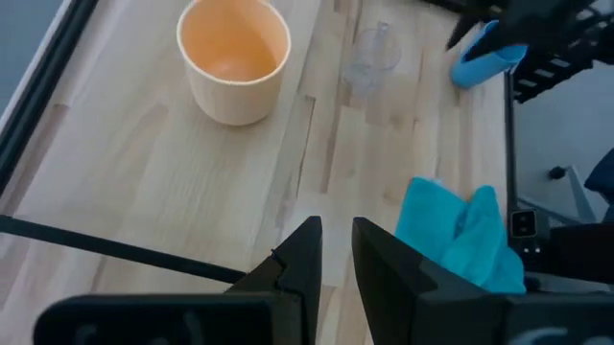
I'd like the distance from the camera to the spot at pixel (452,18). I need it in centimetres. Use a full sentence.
In this image, the depth of the spot at pixel (452,18) is roughly 62.4 cm.
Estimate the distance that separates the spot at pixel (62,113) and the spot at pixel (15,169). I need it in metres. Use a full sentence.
In the real scene, the spot at pixel (62,113) and the spot at pixel (15,169) are separated by 0.089 m, point to point.
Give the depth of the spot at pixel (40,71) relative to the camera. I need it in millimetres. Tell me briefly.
The depth of the spot at pixel (40,71) is 415 mm.
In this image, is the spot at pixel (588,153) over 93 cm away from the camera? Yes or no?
Yes
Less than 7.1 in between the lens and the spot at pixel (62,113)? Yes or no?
No
